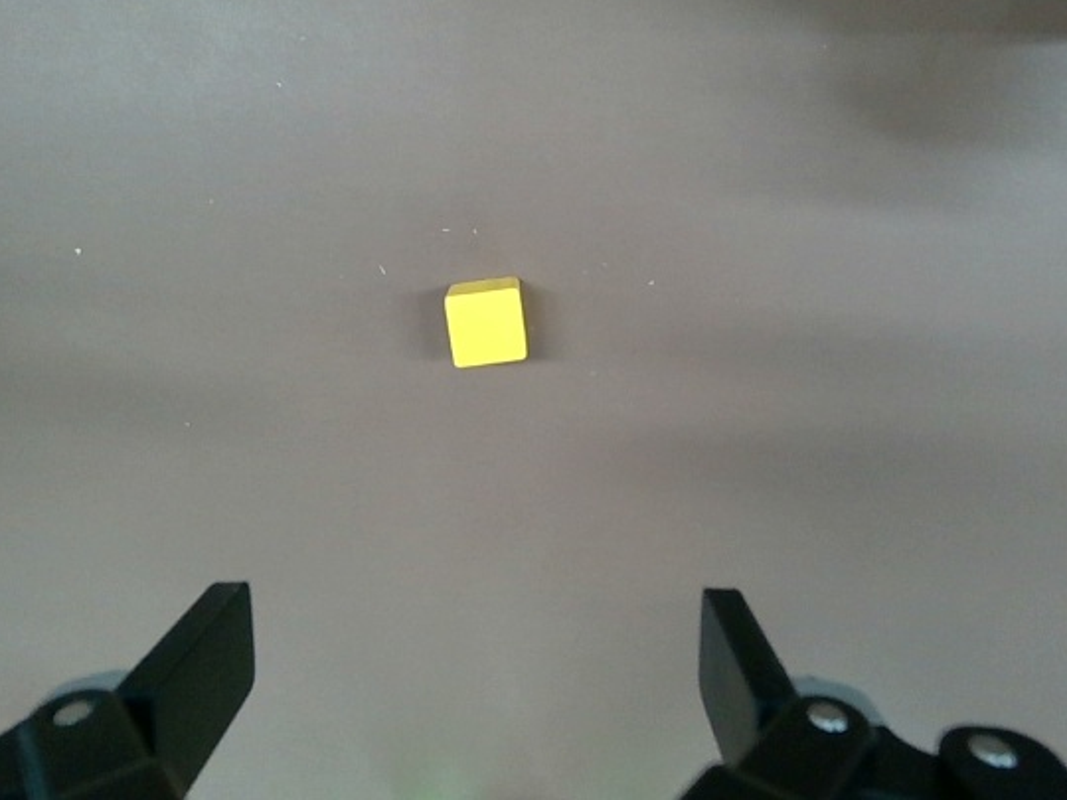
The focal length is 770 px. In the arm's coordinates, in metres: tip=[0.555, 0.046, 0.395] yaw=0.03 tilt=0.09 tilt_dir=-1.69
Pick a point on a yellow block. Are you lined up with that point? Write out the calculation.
Yellow block: at (483, 307)
Where the gripper would land: (519, 311)
Gap right in the image ≈ -0.024 m
Gap up in the image ≈ 0.004 m
Image right, in the arm's axes = (cos(yaw), sin(yaw)) = (cos(0.03), sin(0.03)) = (1.000, 0.030)
Image up, in the arm's axes = (-sin(yaw), cos(yaw)) = (-0.030, 1.000)
Move = gap right × image right + gap up × image up = -0.024 × (1.000, 0.030) + 0.004 × (-0.030, 1.000) = (-0.024, 0.003) m
Target = tip + move = (0.555, 0.046) + (-0.024, 0.003) = (0.531, 0.049) m
Length of the move = √((-0.024)² + 0.003²) = 0.024 m
Lined up (within 0.02 m)? 0.024 ≥ 0.02, so no
